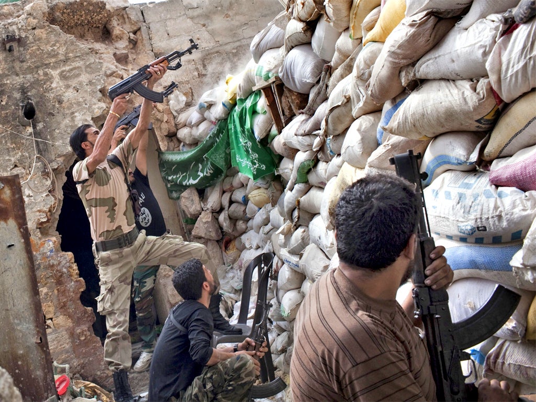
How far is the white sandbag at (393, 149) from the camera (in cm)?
199.6
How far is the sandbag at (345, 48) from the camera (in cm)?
258.6
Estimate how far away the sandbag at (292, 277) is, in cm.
370.9
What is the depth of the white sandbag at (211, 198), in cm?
551.6
